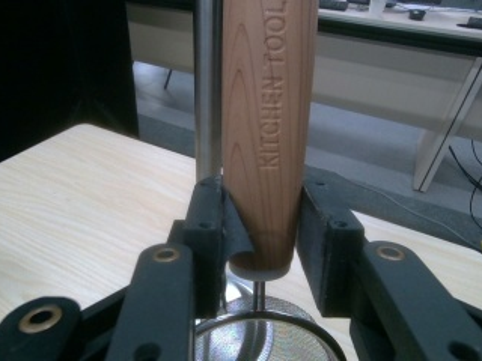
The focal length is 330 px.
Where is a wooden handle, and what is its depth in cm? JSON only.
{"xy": [268, 26], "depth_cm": 8.0}
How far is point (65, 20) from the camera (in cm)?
119.6
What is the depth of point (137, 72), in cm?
273.0
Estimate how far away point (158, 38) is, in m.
1.754
